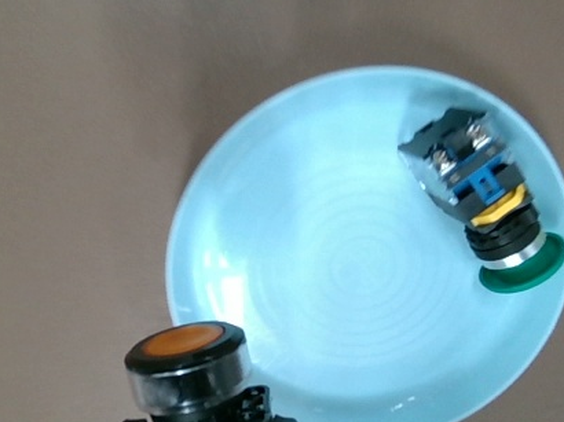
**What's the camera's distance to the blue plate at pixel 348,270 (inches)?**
The depth is 10.2 in.

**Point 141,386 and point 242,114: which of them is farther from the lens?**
Point 242,114 is further away.

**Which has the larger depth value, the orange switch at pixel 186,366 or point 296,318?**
Point 296,318 is more distant.

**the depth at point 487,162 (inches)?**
About 8.4 in.

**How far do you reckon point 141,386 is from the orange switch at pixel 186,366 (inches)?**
About 0.6 in apart.

